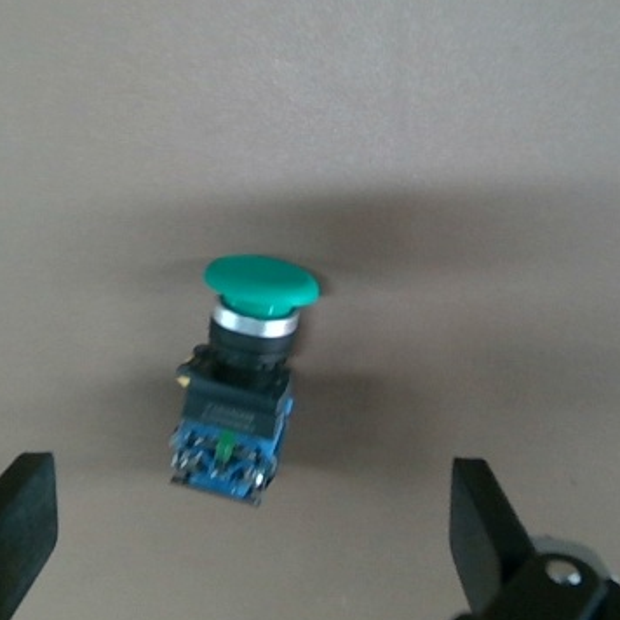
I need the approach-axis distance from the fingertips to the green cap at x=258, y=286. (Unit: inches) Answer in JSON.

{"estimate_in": 2.1}

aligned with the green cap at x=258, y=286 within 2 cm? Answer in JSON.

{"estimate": false}

